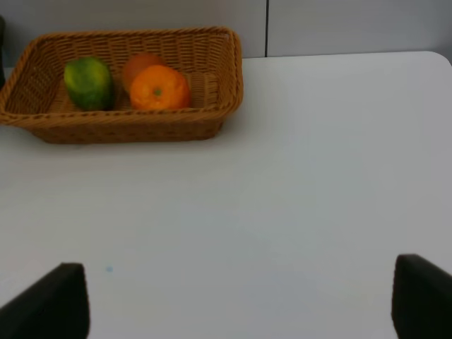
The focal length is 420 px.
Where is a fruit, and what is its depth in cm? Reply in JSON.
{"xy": [88, 80], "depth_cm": 53.8}
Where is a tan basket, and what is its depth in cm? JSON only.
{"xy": [37, 105], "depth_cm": 57.4}
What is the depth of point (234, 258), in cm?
42.9
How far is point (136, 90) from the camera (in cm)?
51.6
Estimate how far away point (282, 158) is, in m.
0.525
